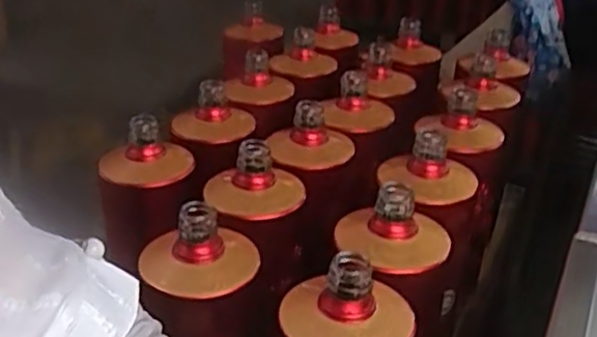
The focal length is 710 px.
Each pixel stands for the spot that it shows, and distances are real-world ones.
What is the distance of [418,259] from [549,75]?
3.371ft

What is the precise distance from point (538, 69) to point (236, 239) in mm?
1049

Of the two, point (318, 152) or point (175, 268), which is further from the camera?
point (318, 152)

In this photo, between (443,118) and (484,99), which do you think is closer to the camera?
(443,118)

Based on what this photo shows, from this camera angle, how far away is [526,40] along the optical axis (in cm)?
141.1

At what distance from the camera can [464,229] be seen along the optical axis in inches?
22.36

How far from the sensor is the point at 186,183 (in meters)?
0.59

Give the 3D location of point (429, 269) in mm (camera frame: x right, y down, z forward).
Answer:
(87, 67, 472)

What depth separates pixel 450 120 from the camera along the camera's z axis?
2.111 feet

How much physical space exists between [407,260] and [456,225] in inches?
3.87

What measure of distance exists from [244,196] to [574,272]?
267 millimetres

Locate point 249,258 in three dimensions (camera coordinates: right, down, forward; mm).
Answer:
(-33, 61, 475)

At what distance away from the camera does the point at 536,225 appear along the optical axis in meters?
1.51

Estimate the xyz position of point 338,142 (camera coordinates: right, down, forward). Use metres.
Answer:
(0.035, -0.023, 0.627)

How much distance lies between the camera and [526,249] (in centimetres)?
151.8

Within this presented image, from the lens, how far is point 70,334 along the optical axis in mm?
290

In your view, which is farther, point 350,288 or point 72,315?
point 350,288

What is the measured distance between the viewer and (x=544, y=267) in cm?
146.6

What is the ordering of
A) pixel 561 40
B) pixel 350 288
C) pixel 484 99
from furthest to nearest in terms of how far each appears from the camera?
pixel 561 40, pixel 484 99, pixel 350 288

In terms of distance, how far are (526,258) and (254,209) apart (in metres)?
1.12

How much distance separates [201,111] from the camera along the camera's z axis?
2.138ft

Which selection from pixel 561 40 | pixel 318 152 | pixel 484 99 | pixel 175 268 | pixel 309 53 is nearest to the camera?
pixel 175 268

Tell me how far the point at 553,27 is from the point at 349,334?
3.805ft
